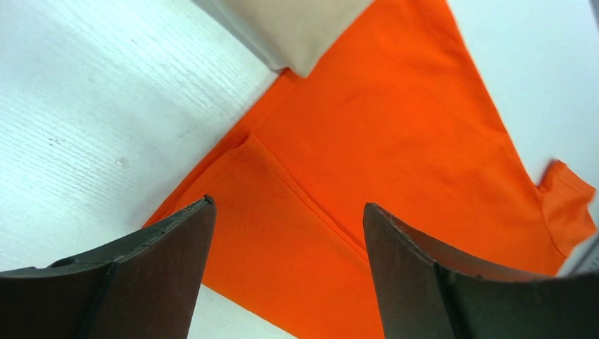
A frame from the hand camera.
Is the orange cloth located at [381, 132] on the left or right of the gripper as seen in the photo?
right
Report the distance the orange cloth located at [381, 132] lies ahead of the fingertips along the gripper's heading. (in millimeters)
139
